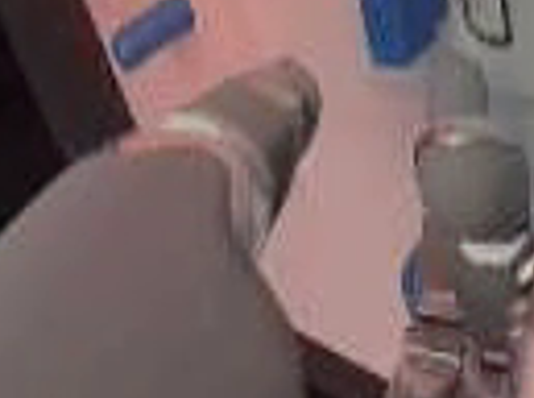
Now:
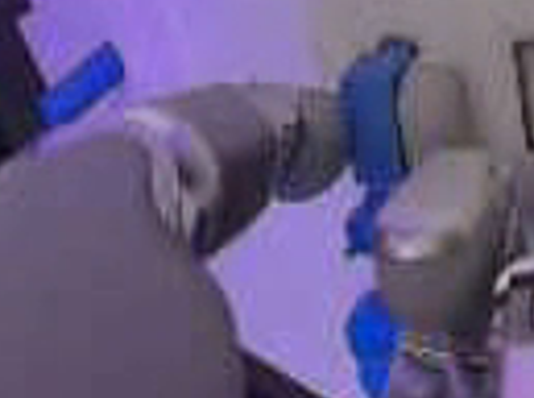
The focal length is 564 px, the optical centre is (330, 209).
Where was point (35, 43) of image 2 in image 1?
[97, 2]
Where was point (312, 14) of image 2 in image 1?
out of view
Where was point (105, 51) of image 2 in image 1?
out of view
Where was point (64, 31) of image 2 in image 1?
out of view
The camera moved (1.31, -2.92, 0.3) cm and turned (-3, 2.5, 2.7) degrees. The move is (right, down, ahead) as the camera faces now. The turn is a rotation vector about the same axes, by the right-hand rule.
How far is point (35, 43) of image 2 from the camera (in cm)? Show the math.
In image 1: (97, 2)
Lens distortion: too large to triangulate
Depth by eye ≈ 29.6 cm
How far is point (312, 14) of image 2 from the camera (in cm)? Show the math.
In image 1: out of view, so can't triangulate
Depth by eye ≈ 14.9 cm
